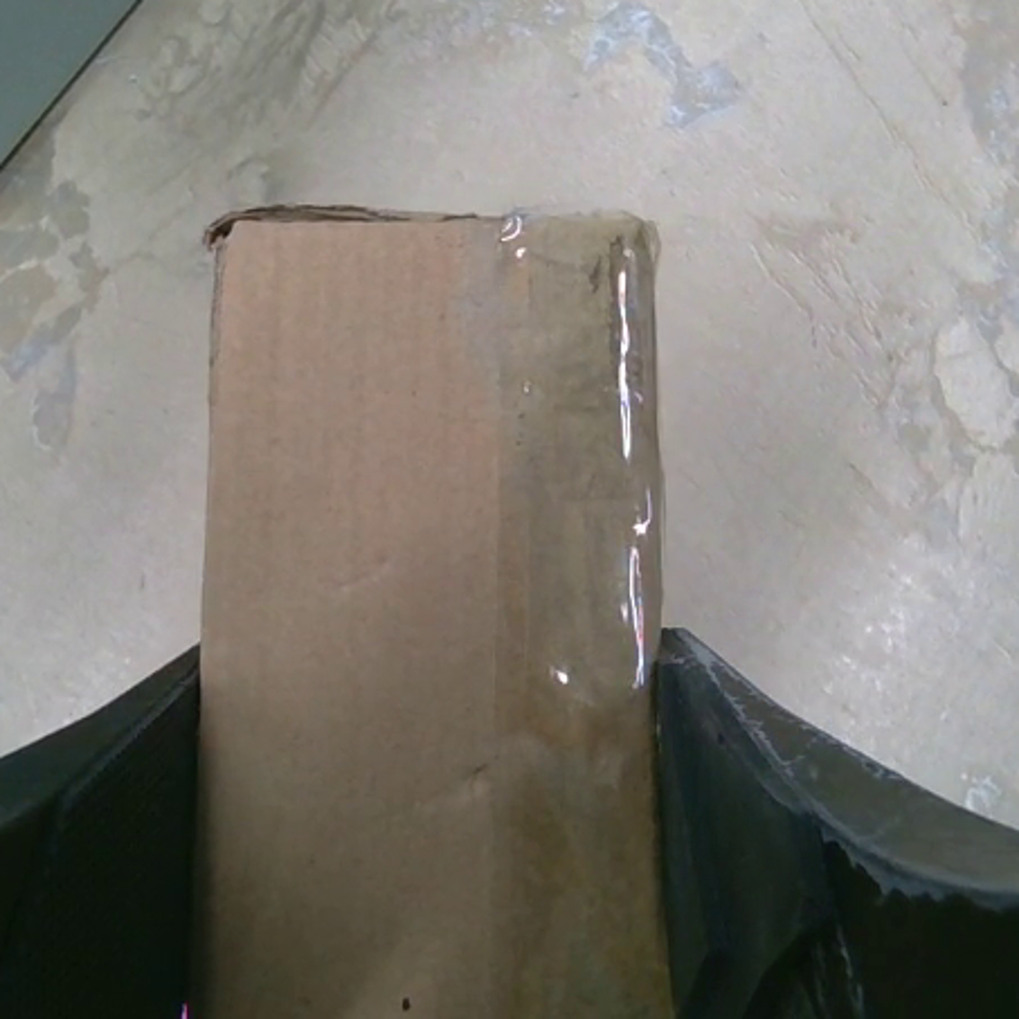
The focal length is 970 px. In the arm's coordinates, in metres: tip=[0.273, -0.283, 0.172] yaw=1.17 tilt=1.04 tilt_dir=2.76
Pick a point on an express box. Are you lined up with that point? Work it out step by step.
Express box: at (403, 525)
Going straight down, the gripper lands at: (453, 646)
Error right in the image ≈ -0.005 m
Error up in the image ≈ 0.013 m
Image right, in the arm's axes = (cos(yaw), sin(yaw)) = (cos(1.17), sin(1.17)) = (0.390, 0.921)
Image up, in the arm's axes = (-sin(yaw), cos(yaw)) = (-0.921, 0.390)
Move = error right × image right + error up × image up = -0.005 × (0.390, 0.921) + 0.013 × (-0.921, 0.390) = (-0.014, 0.000) m
Target = tip + move = (0.273, -0.283) + (-0.014, 0.000) = (0.259, -0.283) m
Distance to move = √((-0.014)² + 0.000²) = 0.014 m
Lined up (within 0.02 m)? 0.014 < 0.02, so yes
